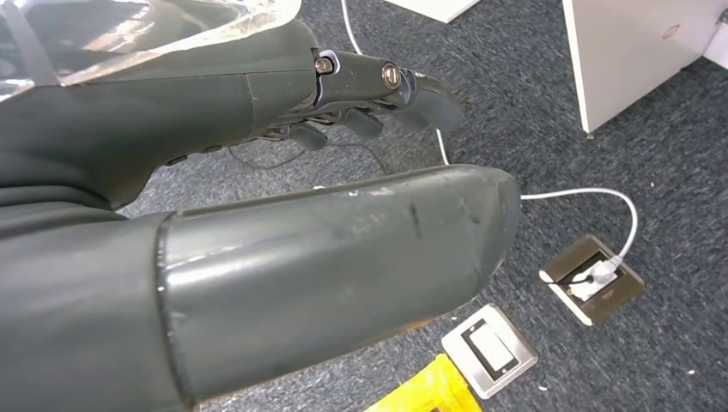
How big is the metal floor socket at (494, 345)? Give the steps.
Real size ≈ 12.1 cm
Edge pixels: (460, 372), (516, 329)
Size in the image = √((516 − 460)² + (372 − 329)²) = 71 px
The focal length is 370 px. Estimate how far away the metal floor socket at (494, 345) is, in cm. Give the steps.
Distance = focal length × real size / size in the image = 370 × 12.1 / 71 = 63.1 cm
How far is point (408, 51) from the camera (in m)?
0.979
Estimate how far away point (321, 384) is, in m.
0.697
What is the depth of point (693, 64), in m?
0.735
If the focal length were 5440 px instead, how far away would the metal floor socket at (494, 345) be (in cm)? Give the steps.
Distance = focal length × real size / size in the image = 5440 × 12.1 / 71 = 927.1 cm
